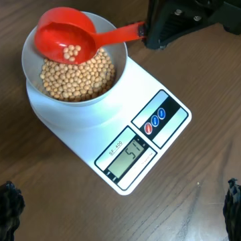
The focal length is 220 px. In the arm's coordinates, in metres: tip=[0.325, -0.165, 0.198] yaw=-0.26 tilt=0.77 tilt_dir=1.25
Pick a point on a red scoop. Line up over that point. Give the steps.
Red scoop: at (65, 35)
Spot straight below the gripper: (112, 192)
Offset right in the picture ≈ -0.060 m
Offset up in the picture ≈ 0.169 m
Picture right, in the arm's axes = (cos(yaw), sin(yaw)) = (cos(-0.26), sin(-0.26)) = (0.966, -0.257)
Picture up, in the arm's axes = (-sin(yaw), cos(yaw)) = (0.257, 0.966)
Move = offset right × picture right + offset up × picture up = -0.060 × (0.966, -0.257) + 0.169 × (0.257, 0.966) = (-0.015, 0.179) m
Target = tip + move = (0.325, -0.165) + (-0.015, 0.179) = (0.310, 0.014) m
Length of the move = √((-0.015)² + 0.179²) = 0.180 m
Already lined up (within 0.02 m)? 0.180 ≥ 0.02, so no
